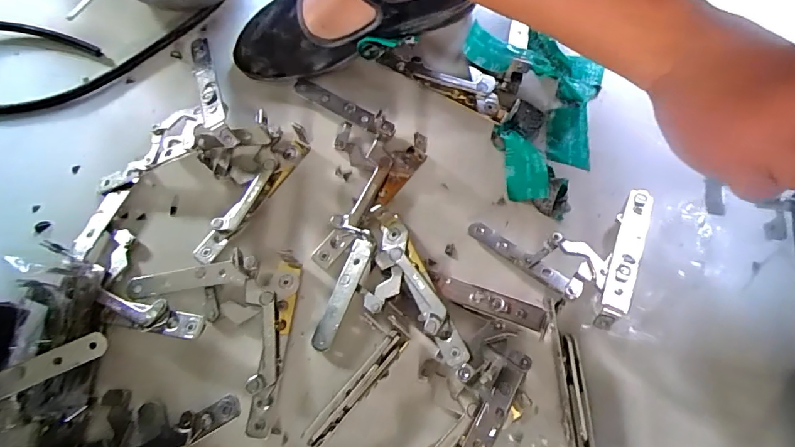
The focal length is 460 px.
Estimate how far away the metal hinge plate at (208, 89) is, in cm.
43.7
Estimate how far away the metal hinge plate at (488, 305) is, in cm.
38.3
